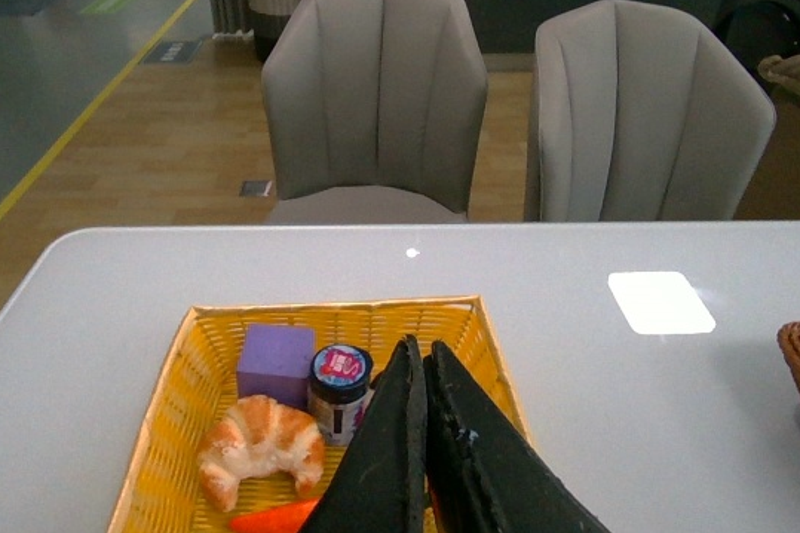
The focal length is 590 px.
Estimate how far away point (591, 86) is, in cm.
106.0
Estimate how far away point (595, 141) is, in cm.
110.5
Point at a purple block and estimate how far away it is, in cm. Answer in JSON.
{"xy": [278, 352], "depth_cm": 48.8}
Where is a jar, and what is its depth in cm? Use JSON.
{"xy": [340, 368], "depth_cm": 44.8}
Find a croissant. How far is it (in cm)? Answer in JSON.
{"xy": [264, 435], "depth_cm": 44.2}
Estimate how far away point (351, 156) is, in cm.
129.6
